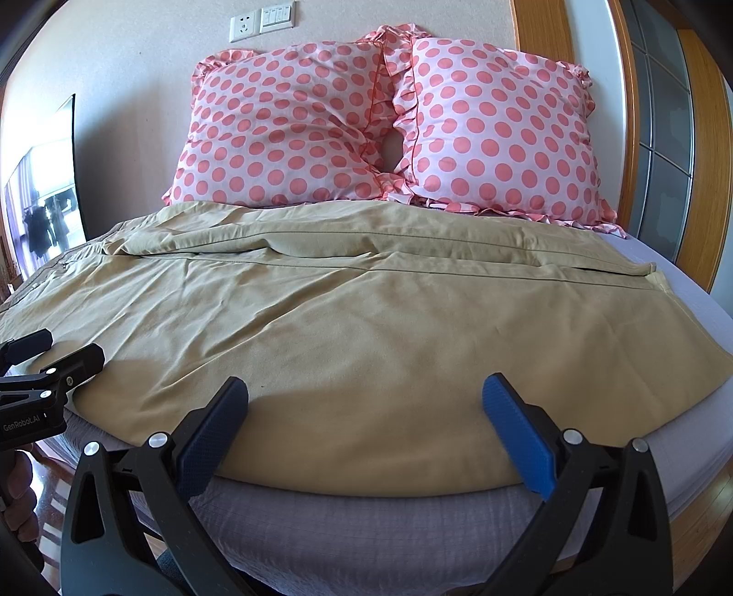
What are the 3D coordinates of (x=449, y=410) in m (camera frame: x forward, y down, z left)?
(0.102, 0.044, -0.033)

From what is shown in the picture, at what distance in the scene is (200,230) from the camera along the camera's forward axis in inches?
9.62

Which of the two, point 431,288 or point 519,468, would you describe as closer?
point 519,468

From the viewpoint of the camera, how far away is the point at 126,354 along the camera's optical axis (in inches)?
4.86

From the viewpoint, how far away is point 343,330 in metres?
0.147

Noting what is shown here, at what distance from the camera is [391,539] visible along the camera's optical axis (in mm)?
60

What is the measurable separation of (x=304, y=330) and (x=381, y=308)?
0.046 m

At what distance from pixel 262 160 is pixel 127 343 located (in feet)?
1.222

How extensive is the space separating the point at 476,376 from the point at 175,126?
834 millimetres

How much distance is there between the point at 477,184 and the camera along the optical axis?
367 mm

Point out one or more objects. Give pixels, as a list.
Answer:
- wall socket (244,27)

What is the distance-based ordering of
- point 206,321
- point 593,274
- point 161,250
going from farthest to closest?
point 161,250, point 593,274, point 206,321

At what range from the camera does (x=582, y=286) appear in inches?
7.36

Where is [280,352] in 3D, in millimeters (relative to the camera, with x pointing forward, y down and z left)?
(132, 26, 42)

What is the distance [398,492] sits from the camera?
0.074 meters

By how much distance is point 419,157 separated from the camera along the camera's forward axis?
0.407 m

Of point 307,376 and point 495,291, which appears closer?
point 307,376

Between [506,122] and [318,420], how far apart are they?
0.447 m
